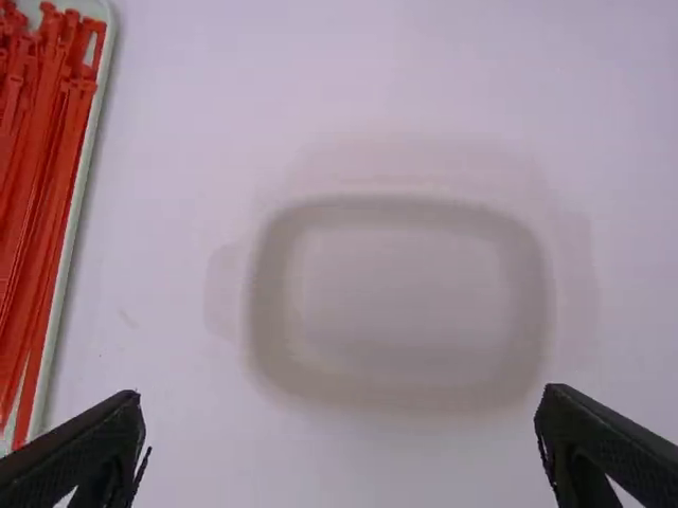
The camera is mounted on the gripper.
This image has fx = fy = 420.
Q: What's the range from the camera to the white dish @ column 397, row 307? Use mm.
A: It's 291 millimeters away.
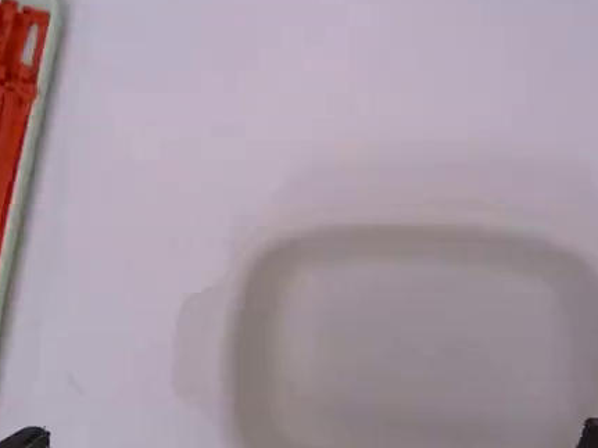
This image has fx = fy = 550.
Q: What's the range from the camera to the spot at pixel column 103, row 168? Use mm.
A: It's 338 millimeters away.
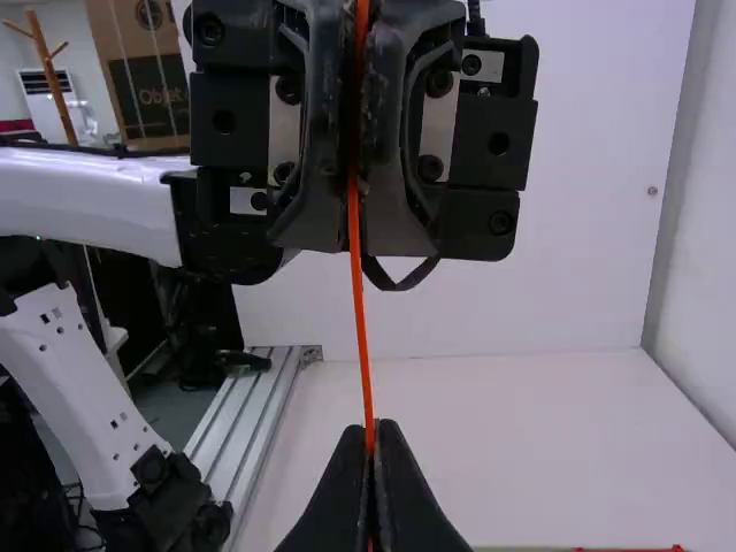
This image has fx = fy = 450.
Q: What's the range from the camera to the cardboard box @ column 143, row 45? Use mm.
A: It's 2383 millimeters away.
